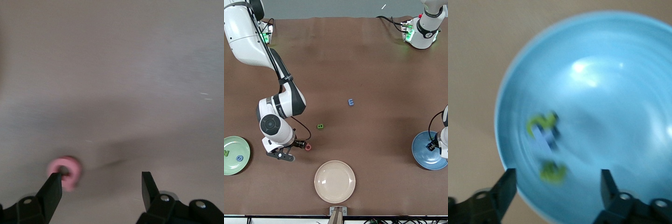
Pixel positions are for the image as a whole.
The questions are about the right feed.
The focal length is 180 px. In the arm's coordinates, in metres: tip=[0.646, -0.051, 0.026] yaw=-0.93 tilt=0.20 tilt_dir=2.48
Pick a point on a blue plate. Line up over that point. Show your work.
Blue plate: at (638, 117)
Where the gripper would land: (564, 168)
Offset right in the image ≈ 0.072 m
Offset up in the image ≈ 0.056 m
Image right, in the arm's axes = (cos(yaw), sin(yaw)) = (cos(-0.93), sin(-0.93)) = (0.598, -0.802)
Image up, in the arm's axes = (-sin(yaw), cos(yaw)) = (0.802, 0.598)
Move = offset right × image right + offset up × image up = 0.072 × (0.598, -0.802) + 0.056 × (0.802, 0.598) = (0.088, -0.024) m
Target = tip + move = (0.646, -0.051) + (0.088, -0.024) = (0.734, -0.075) m
Length of the move = √(0.088² + (-0.024)²) = 0.091 m
Lined up already (within 0.02 m)? 0.091 ≥ 0.02, so no
